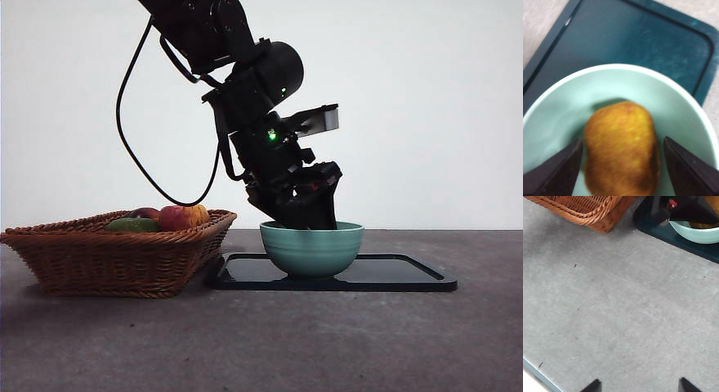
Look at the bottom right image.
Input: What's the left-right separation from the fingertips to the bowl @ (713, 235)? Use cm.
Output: About 8.8 cm right, I think.
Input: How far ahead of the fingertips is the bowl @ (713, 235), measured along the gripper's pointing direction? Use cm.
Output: 23.7 cm more.
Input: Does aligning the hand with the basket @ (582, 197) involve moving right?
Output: no
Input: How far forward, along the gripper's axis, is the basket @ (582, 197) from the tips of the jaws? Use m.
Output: 0.412 m.
